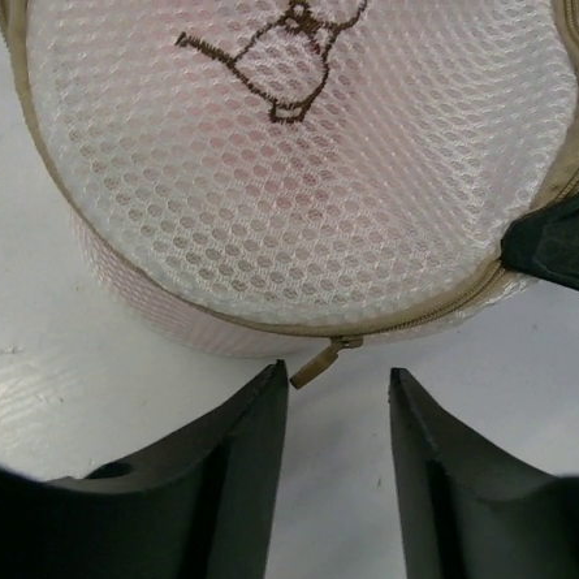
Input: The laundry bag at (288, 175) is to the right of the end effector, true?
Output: No.
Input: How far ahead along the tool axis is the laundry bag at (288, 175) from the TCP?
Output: 2.8 cm forward.
